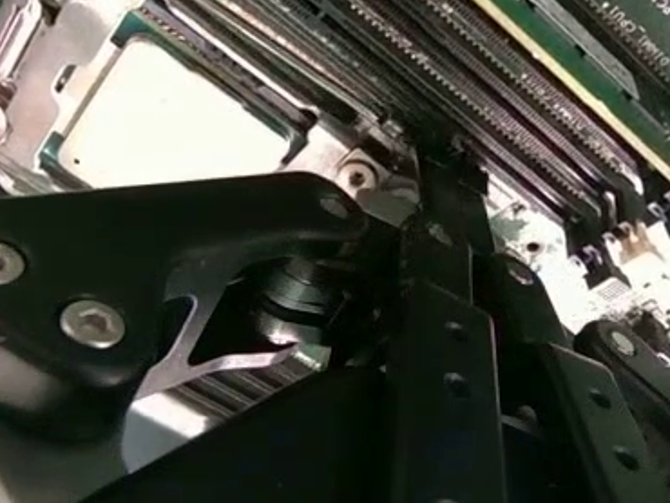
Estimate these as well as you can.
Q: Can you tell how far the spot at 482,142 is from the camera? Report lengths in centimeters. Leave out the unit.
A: 14.6
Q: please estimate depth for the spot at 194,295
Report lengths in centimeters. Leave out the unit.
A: 9.5
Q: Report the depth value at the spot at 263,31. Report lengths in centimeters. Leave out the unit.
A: 13.9
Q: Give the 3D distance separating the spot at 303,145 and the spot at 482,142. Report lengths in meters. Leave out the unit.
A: 0.037
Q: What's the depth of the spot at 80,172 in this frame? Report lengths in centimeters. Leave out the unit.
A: 16.4
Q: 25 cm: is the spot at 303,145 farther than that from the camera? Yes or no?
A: no
